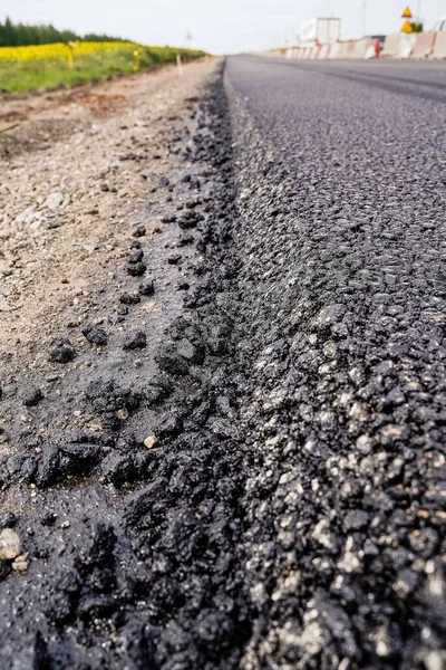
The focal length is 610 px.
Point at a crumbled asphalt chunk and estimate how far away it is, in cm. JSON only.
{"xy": [49, 468], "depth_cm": 50.4}
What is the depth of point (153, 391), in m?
0.575
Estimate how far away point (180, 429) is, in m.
0.531
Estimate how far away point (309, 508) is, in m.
0.405
